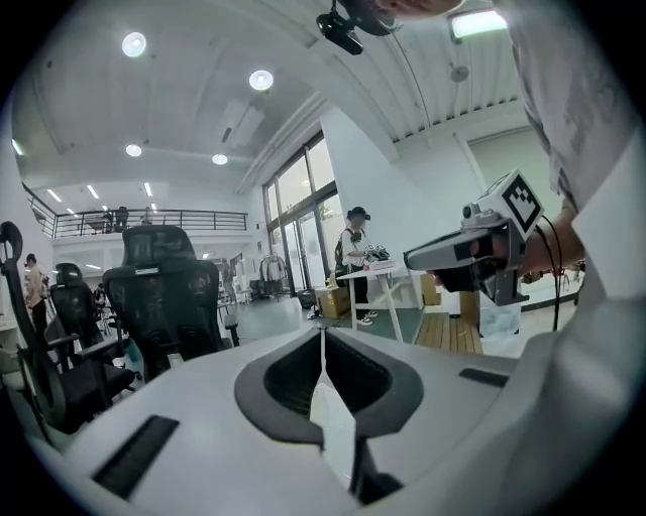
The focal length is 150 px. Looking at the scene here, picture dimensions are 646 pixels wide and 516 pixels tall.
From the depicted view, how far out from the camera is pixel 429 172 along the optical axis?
184.1cm

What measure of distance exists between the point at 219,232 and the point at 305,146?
4222 mm

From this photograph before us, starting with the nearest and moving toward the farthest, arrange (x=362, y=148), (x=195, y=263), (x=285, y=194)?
(x=195, y=263)
(x=362, y=148)
(x=285, y=194)

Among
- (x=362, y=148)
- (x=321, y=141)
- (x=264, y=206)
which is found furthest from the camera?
(x=264, y=206)

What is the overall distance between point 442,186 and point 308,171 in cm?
327.8

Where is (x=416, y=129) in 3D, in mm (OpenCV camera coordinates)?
(1438, -1948, 1716)

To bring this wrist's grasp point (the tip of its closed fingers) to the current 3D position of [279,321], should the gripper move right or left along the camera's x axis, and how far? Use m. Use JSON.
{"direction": "left", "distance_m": 0.783}

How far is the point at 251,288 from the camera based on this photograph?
207.97 inches

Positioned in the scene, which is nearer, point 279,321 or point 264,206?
point 279,321

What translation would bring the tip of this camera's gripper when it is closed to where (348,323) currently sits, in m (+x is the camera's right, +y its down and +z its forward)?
(0.366, 0.921, 1.959)

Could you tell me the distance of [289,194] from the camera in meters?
4.573

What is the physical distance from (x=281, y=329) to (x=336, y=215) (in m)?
2.677

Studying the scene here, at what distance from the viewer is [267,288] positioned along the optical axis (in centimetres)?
478.8

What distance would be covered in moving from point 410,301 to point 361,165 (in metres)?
2.501

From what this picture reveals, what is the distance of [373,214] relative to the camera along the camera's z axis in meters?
2.519

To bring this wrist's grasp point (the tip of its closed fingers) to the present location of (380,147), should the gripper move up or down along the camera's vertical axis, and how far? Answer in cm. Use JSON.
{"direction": "up", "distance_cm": 158.8}

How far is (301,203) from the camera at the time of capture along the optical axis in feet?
13.568

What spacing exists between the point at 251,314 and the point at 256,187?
4805 mm

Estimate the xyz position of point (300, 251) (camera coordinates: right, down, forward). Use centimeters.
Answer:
(-65.4, -12.2, 438.1)

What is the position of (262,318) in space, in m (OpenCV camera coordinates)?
(-1.198, 1.275, 2.807)

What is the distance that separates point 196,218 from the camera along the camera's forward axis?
4.573m

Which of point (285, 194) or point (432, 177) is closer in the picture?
point (432, 177)

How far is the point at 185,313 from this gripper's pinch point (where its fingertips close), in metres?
0.707

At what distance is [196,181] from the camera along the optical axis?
14.810 ft

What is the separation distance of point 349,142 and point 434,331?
3456mm

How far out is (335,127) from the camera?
2.795 m

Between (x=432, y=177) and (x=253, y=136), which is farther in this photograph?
(x=253, y=136)
